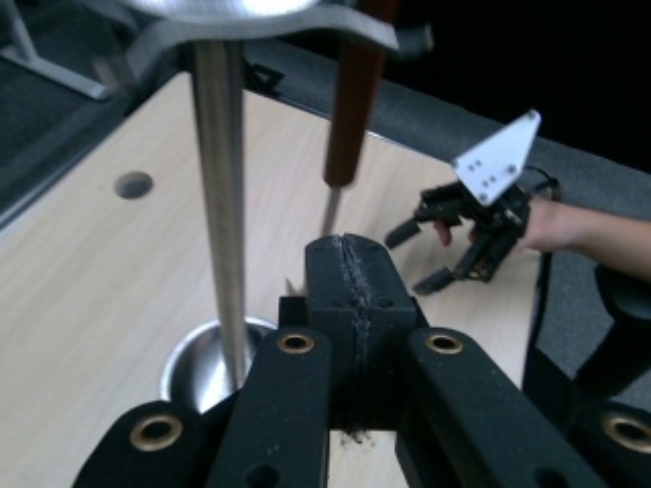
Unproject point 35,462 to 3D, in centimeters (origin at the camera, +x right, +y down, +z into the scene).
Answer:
(-25.6, 19.3, 37.3)

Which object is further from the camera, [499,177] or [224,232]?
[499,177]

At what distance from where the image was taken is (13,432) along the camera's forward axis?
1.260ft

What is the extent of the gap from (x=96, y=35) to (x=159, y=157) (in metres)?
1.646

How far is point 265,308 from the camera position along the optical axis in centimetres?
49.1

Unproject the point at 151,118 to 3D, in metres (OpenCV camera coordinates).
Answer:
(-0.257, -0.185, 0.639)

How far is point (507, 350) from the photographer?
0.503 metres

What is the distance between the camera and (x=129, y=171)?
1.896ft

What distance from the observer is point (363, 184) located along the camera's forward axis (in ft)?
2.033

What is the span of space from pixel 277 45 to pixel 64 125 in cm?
93.1

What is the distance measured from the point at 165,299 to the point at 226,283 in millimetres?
257

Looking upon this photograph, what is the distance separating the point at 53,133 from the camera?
148.9 centimetres

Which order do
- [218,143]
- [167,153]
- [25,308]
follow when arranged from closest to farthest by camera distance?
1. [218,143]
2. [25,308]
3. [167,153]

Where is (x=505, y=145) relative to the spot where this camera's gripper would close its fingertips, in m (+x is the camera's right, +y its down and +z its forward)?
(0.151, -0.093, 0.275)

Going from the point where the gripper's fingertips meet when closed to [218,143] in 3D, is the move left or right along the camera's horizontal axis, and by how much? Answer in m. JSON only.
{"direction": "left", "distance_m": 0.045}

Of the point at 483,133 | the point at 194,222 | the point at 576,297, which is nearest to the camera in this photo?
the point at 194,222

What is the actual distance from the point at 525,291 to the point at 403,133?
1143 mm

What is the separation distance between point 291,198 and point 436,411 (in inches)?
21.14

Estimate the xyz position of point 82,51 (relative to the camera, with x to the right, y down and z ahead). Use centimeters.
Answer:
(-100.4, -79.4, 176.2)

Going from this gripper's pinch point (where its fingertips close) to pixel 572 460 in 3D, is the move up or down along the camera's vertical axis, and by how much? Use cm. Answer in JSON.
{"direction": "down", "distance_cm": 1.6}

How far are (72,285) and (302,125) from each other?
391 millimetres

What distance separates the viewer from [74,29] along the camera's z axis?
1.843 meters

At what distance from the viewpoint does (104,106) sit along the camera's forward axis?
1.598 meters

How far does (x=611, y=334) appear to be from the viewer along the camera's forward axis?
24.25 inches

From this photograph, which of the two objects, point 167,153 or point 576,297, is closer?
point 167,153

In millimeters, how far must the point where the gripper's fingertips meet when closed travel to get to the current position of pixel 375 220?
478

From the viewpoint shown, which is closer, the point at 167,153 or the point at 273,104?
the point at 167,153
